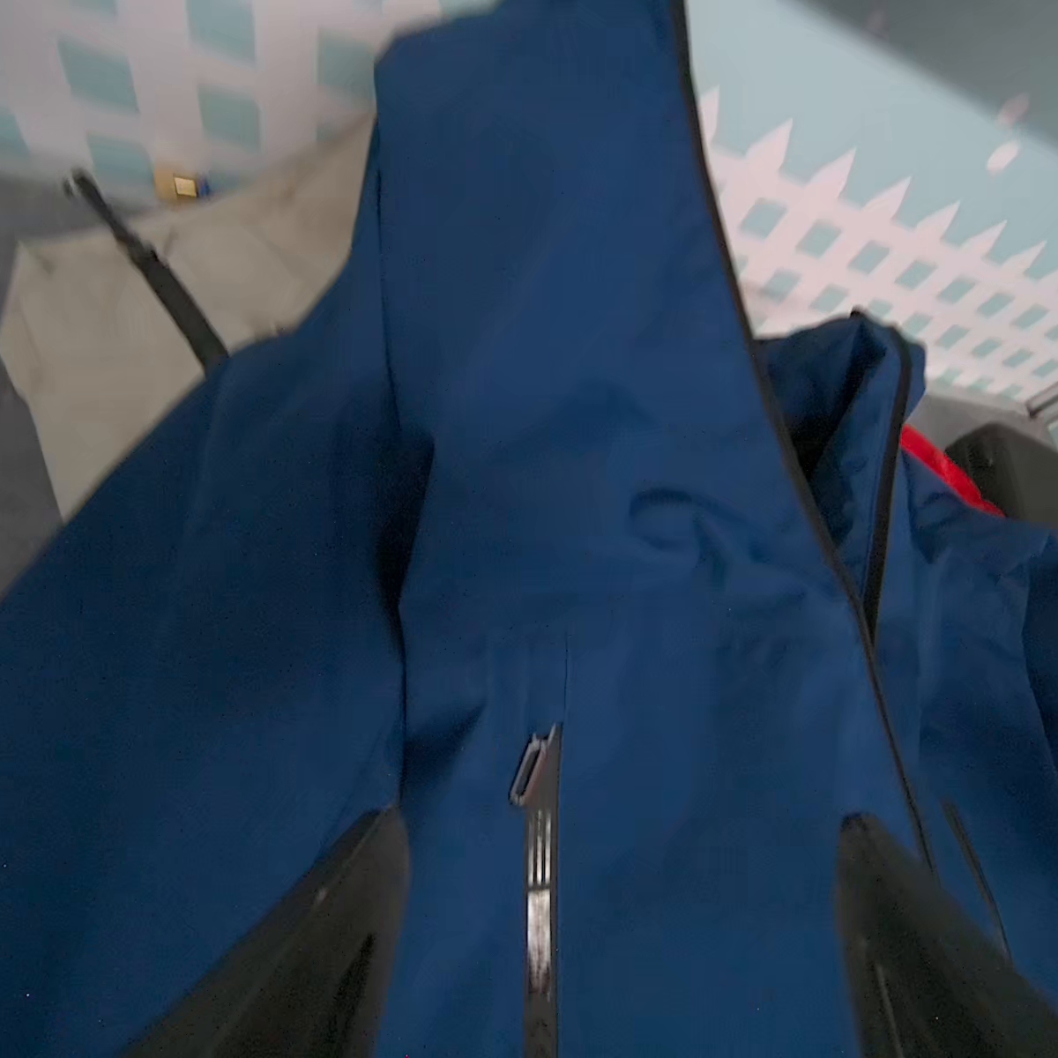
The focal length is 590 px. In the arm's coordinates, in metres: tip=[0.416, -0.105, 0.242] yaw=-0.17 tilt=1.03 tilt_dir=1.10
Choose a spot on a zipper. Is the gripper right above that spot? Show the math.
Zipper: pixel (768, 394)
Where the gripper would land: (436, 850)
Gap right in the image ≈ 0.120 m
Gap up in the image ≈ 0.182 m
Image right, in the arm's axes = (cos(yaw), sin(yaw)) = (cos(-0.17), sin(-0.17)) = (0.986, -0.169)
Image up, in the arm's axes = (-sin(yaw), cos(yaw)) = (0.169, 0.986)
Move = gap right × image right + gap up × image up = 0.120 × (0.986, -0.169) + 0.182 × (0.169, 0.986) = (0.149, 0.159) m
Target = tip + move = (0.416, -0.105) + (0.149, 0.159) = (0.565, 0.054) m
Distance to move = √(0.149² + 0.159²) = 0.218 m
Lined up (within 0.02 m)? 0.218 ≥ 0.02, so no
